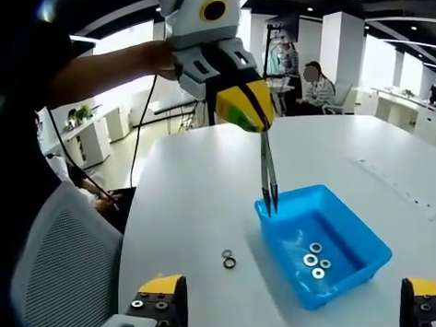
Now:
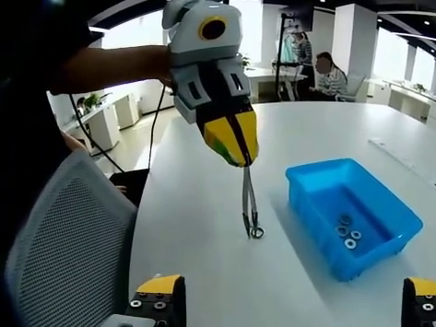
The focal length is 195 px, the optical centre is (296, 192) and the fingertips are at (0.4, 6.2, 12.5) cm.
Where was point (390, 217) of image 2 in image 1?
[361, 245]
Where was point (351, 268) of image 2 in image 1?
[318, 299]
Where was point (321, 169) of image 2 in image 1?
[291, 198]
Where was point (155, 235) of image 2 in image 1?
[141, 258]
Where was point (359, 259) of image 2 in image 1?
[327, 290]
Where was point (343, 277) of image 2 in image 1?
[310, 308]
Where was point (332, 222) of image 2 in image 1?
[301, 252]
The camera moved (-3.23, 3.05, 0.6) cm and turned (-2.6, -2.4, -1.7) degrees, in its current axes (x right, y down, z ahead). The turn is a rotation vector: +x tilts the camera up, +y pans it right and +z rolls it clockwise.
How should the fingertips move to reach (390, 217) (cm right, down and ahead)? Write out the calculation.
Match in image 1: (361, 245)
Lens distortion: too large to triangulate
Estimated depth ≈ 25.1 cm
Right of the camera ≈ 13.3 cm
Down from the camera ≈ 3.5 cm
Offset = (right, down, depth) − fingertips = (13.3, 3.5, 25.1) − (0.4, 6.2, 12.5) = (12.9, -2.7, 12.6) cm
Between the fingers? no
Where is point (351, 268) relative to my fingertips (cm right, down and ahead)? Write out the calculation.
Match in image 1: (318, 299)
Lens distortion: too large to triangulate
Estimated depth ≈ 17.0 cm
Right of the camera ≈ 5.3 cm
Down from the camera ≈ 7.2 cm
Offset = (right, down, depth) − fingertips = (5.3, 7.2, 17.0) − (0.4, 6.2, 12.5) = (4.9, 1.0, 4.5) cm
Between the fingers? no
